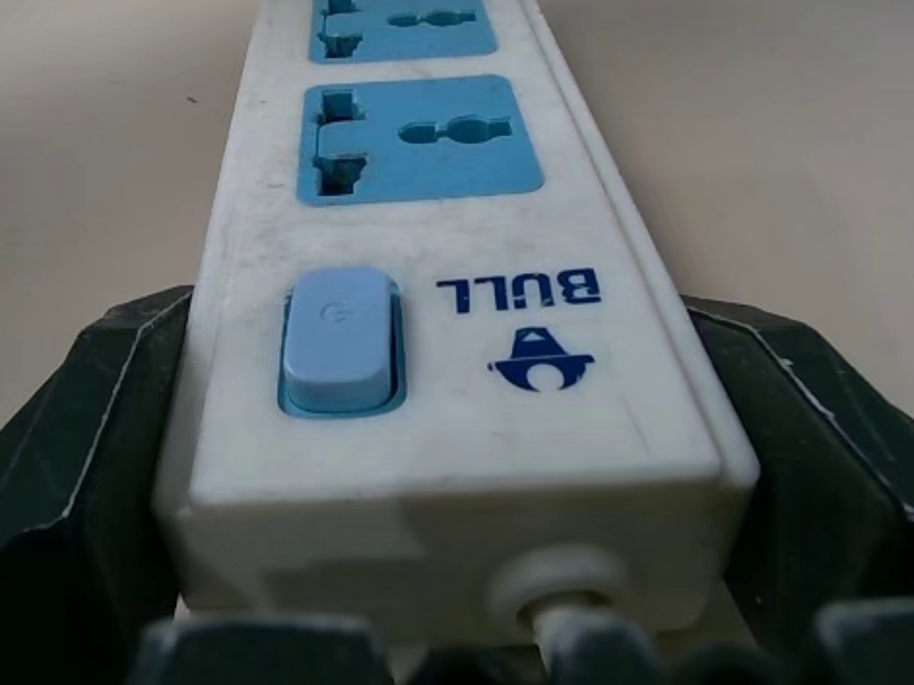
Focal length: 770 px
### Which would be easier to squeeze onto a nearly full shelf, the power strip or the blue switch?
the blue switch

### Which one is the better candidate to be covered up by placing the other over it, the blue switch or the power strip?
the blue switch

